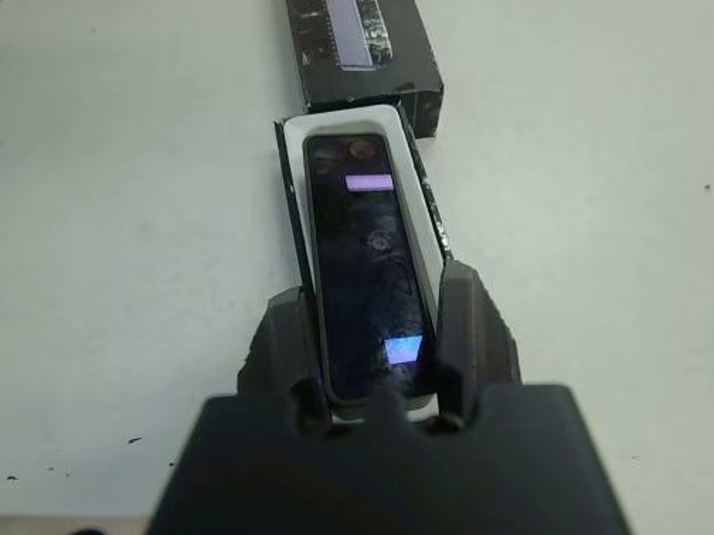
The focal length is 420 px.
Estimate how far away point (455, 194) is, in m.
0.173
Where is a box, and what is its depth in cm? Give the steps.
Position in the image: (360, 40)
Endpoints: (295, 46), (422, 23)
Size in pixels = √((422 − 295)² + (46 − 23)²) = 129 px
True size ≈ 5.2 cm
Depth = focal length × true size ÷ size in pixels = 420 × 5.2 ÷ 129 = 16.9 cm
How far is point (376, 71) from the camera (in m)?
0.160
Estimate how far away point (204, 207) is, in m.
0.165
